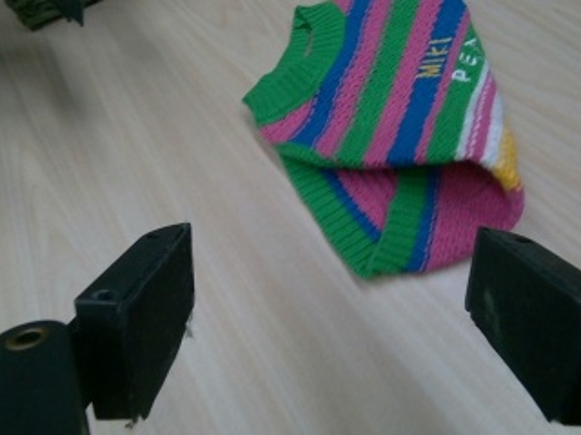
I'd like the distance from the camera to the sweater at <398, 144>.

It's about 8.1 inches away.

